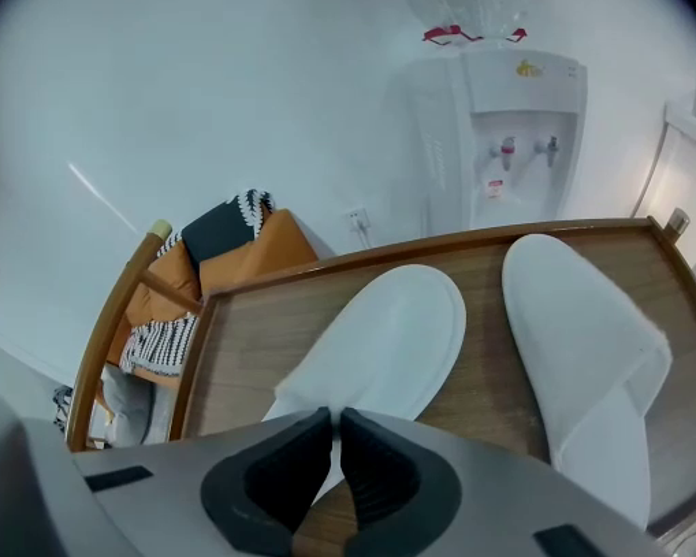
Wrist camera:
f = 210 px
- farther from camera (pixel <239, 147> vs the brown wood-grain table located at <491, 361>): Pixel <239, 147>
